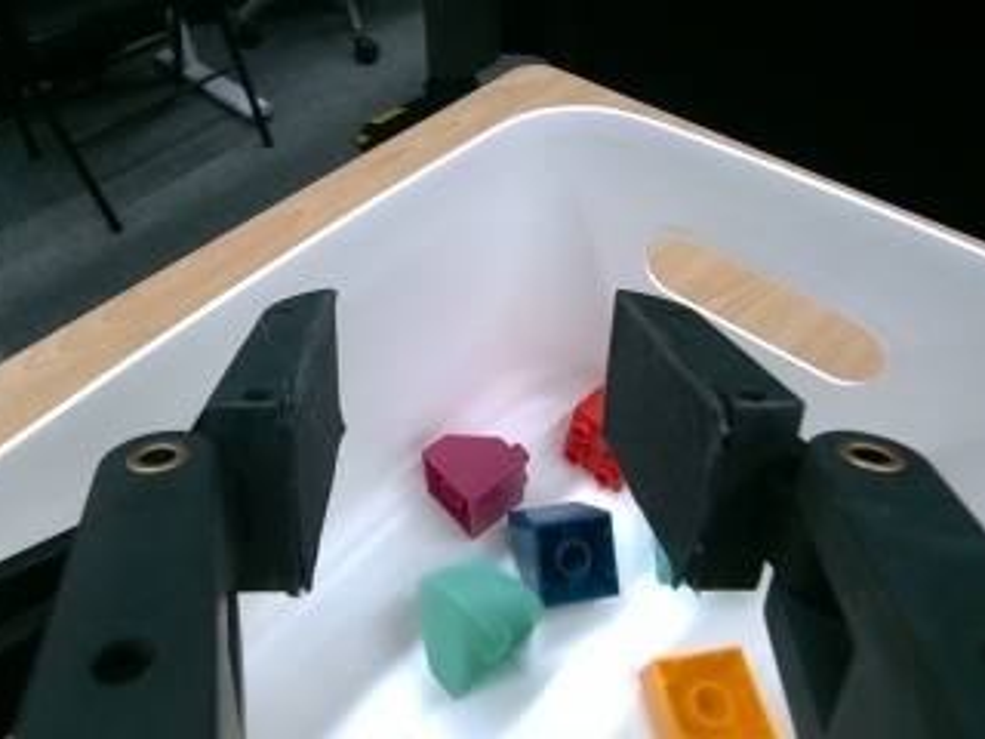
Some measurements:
please estimate depth for the magenta block located at (475, 481)
260 millimetres
80 millimetres wide hole, the teal block located at (475, 617) pass or not
Return a boolean.
true
Could you work out the distance between the dark blue block located at (567, 552) and the magenta block located at (475, 481)?
43 millimetres
Would a 80 millimetres slot accommodate the magenta block located at (475, 481) widthwise? Return a boolean.
true
